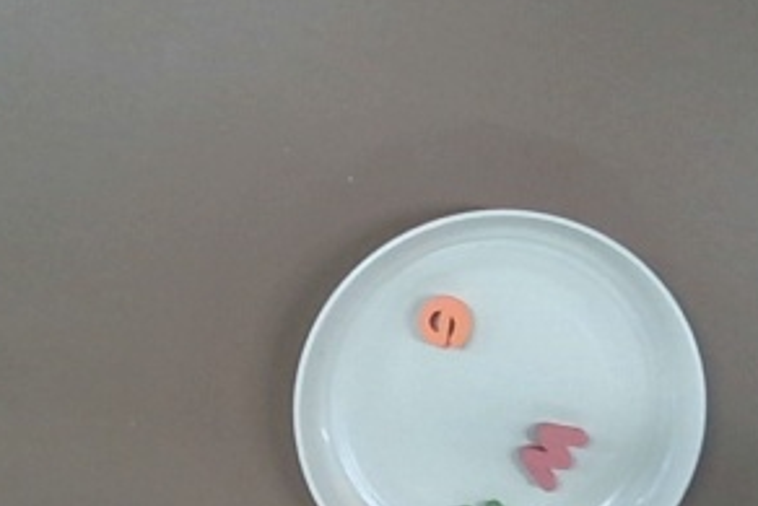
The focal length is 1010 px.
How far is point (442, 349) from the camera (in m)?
0.497
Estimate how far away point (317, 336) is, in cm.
48.4
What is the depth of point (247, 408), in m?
0.512
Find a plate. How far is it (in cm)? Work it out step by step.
Position in the image: (414, 426)
Edge pixels: (294, 408), (704, 408)
Apparent size = 704 - 294 = 410 px
Physical size ≈ 19.9 cm
Depth = focal length * physical size / apparent size = 1010 * 19.9 / 410 = 49.0 cm
